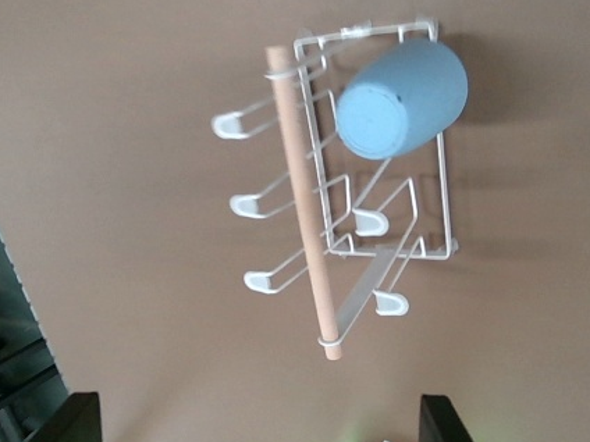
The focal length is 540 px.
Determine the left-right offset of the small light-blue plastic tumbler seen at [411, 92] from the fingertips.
My estimate is 8.5 centimeters to the right.
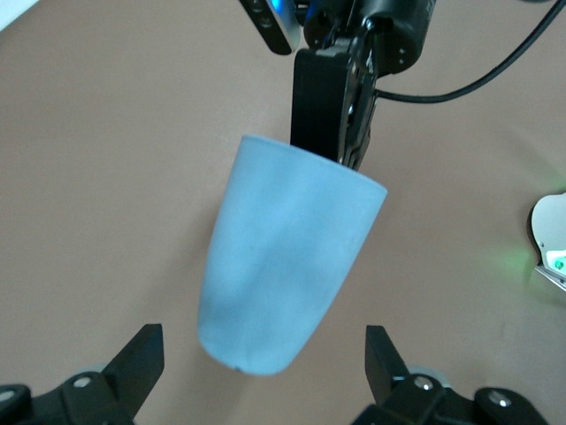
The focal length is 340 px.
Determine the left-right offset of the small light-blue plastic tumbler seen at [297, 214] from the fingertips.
My estimate is 1.6 centimeters to the right.
